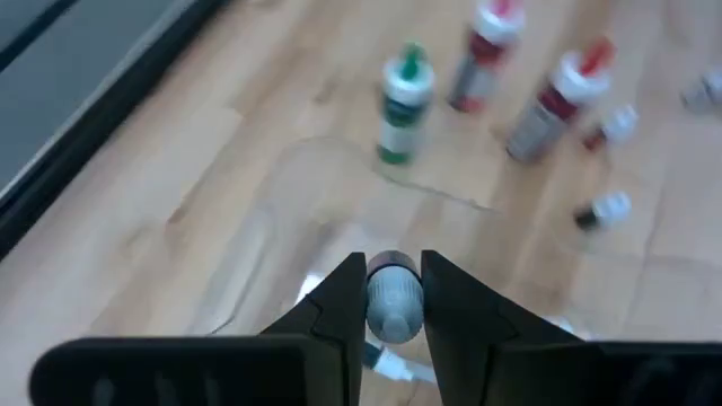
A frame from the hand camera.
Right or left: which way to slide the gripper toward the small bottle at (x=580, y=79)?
right
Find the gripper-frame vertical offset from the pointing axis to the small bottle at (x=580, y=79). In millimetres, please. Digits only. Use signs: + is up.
53
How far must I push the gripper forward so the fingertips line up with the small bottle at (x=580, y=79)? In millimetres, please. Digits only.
148
